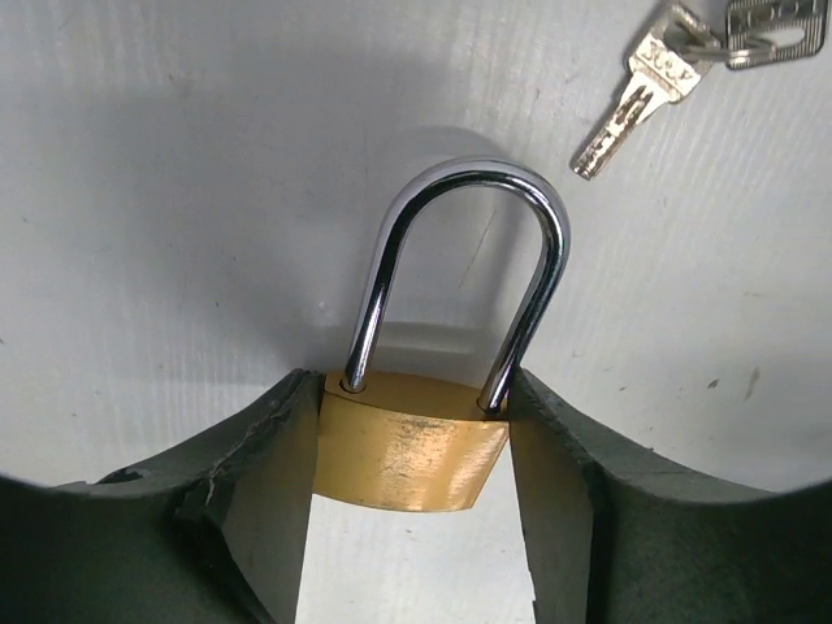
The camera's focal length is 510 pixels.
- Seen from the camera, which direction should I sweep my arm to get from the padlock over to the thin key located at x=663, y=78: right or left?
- right
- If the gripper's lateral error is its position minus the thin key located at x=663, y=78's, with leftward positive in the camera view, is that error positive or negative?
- positive
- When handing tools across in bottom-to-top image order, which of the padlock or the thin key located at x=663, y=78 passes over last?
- the thin key
